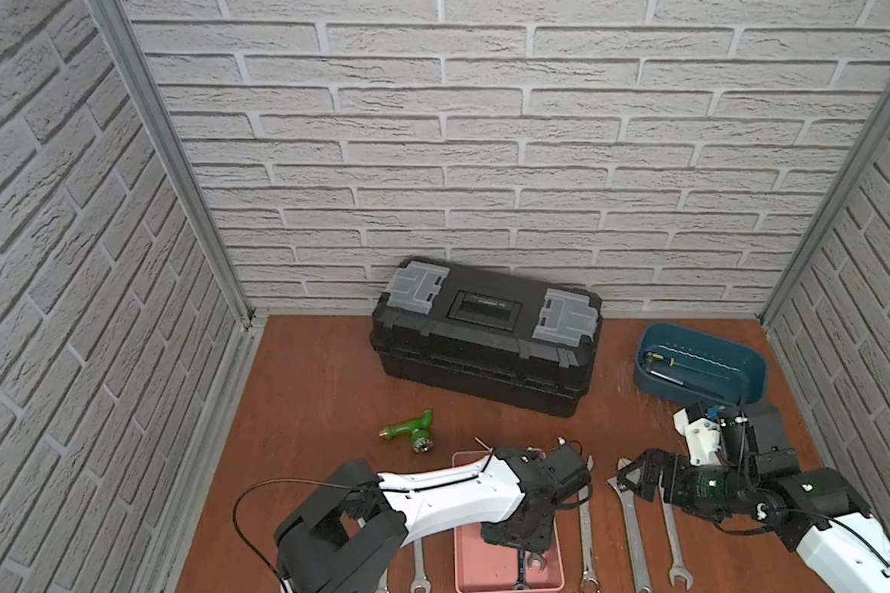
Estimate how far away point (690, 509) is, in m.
0.69
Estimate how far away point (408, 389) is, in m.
1.10
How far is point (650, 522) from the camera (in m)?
0.93
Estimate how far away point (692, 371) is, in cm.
113.6
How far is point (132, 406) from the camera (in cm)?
87.4
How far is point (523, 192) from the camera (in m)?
1.04
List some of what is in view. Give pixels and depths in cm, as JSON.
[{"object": "black plastic toolbox", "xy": [440, 326], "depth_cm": 97.2}]
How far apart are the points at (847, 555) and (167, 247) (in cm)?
107.1
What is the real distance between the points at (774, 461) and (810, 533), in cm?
9.5
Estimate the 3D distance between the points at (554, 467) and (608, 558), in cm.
27.4
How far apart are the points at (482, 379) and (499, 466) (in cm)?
36.5
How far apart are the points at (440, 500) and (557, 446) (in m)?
0.24
